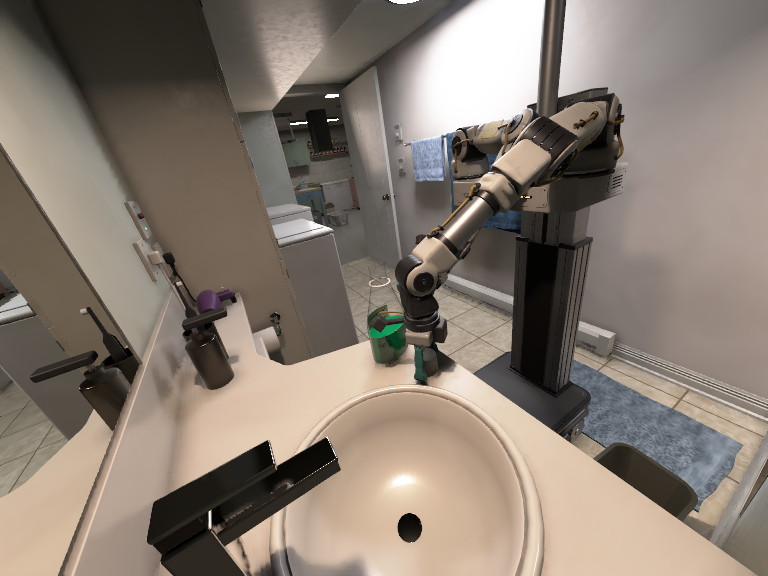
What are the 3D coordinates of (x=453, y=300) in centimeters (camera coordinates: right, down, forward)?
(63.0, 11.3, 255.3)

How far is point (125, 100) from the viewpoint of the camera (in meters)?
0.86

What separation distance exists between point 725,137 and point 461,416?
149.4cm

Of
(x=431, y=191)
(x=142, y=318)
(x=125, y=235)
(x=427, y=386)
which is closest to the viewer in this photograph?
(x=427, y=386)

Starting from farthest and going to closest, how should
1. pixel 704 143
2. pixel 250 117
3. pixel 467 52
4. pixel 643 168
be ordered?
pixel 250 117 > pixel 467 52 > pixel 643 168 > pixel 704 143

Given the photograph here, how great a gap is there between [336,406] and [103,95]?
3.706 ft

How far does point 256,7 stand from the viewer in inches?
44.06

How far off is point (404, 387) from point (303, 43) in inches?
72.45

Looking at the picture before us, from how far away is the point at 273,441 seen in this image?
19.34 inches

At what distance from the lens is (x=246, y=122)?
2.82 m

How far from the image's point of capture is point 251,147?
9.525 ft

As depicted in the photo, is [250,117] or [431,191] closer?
[431,191]

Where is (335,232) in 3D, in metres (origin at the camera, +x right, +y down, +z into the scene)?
(-1.017, -1.164, 5.912)

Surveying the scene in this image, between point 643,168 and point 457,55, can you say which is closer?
point 643,168

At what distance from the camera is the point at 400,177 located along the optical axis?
9.471 ft

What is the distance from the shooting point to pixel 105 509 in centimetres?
30.2

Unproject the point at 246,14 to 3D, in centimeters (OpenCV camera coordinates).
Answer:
(-56.3, -112.0, 115.5)

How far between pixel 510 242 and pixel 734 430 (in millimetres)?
1368

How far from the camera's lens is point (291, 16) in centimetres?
122.6

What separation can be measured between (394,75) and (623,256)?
7.462 ft

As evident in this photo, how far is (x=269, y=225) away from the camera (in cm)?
117.4

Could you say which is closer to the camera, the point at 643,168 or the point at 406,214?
the point at 643,168

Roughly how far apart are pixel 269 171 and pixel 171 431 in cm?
307.1
